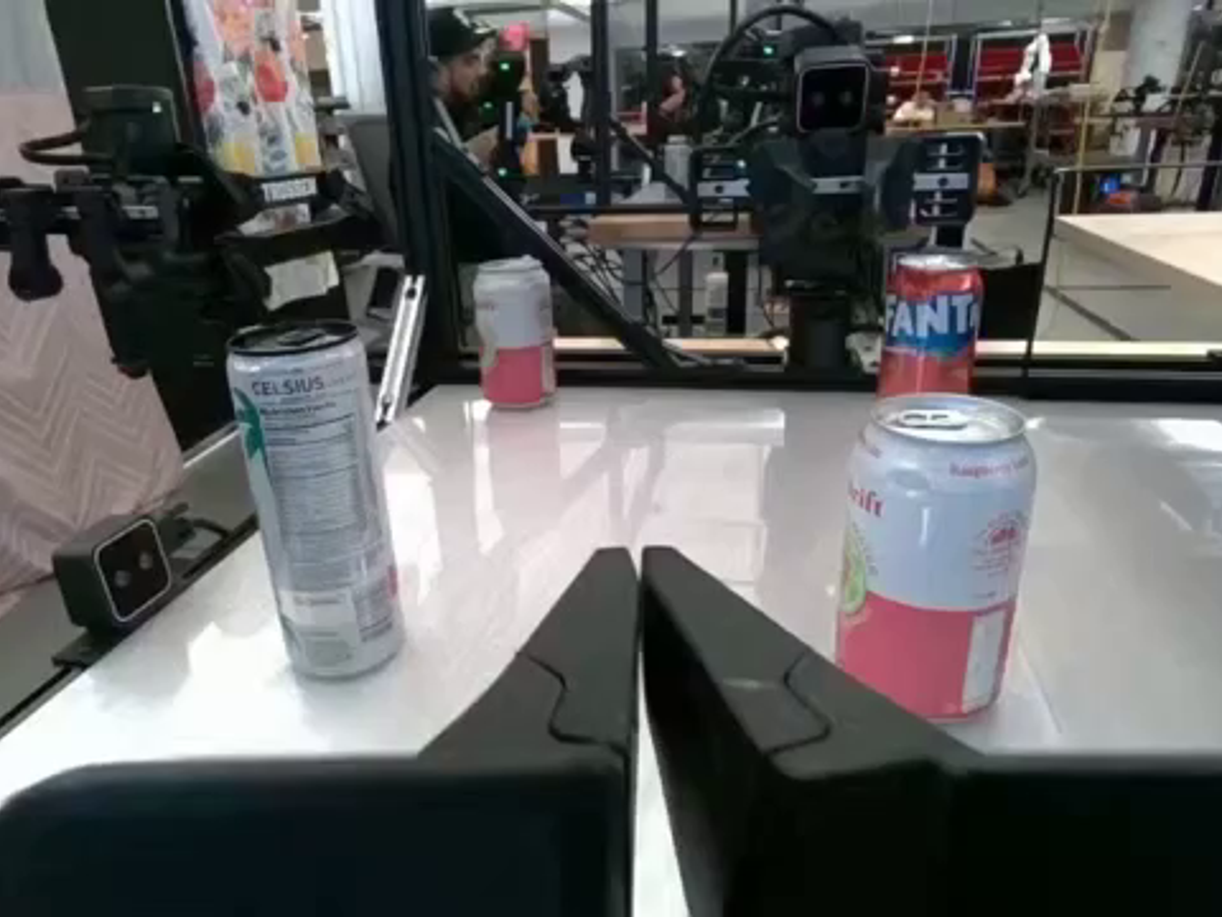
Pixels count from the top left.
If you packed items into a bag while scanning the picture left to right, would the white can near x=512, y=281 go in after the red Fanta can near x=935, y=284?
No
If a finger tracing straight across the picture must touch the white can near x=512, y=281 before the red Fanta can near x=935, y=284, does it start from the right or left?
Left
